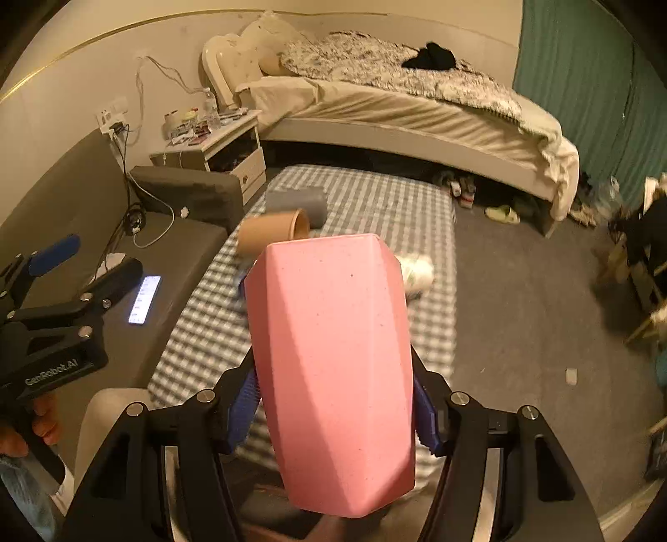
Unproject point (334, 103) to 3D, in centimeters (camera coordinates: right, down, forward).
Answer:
(0.7, -88.6, 107.0)

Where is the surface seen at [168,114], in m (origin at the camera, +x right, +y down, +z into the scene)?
(-0.776, -0.778, 0.835)

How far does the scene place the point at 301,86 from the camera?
1.054 m

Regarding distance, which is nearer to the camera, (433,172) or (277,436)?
(277,436)

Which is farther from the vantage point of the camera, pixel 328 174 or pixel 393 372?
pixel 328 174

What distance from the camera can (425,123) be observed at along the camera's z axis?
101.5 centimetres

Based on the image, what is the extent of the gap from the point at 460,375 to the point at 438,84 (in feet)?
4.188

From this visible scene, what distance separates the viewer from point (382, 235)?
441 mm

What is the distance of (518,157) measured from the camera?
0.938 meters

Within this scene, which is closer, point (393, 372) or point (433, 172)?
point (393, 372)

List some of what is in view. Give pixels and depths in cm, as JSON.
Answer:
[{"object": "lit phone", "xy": [144, 298], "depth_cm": 59.3}, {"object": "pink faceted cup", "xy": [334, 367], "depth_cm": 7.6}, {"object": "checkered table", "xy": [375, 200], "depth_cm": 49.9}]

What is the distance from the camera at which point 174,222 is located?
31.22 inches

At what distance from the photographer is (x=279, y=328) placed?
82 millimetres

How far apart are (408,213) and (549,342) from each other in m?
0.955

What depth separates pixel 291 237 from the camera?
0.334m

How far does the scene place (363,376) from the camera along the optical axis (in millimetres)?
75

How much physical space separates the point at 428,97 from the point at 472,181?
55.4 centimetres

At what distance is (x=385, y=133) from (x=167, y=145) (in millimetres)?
1063
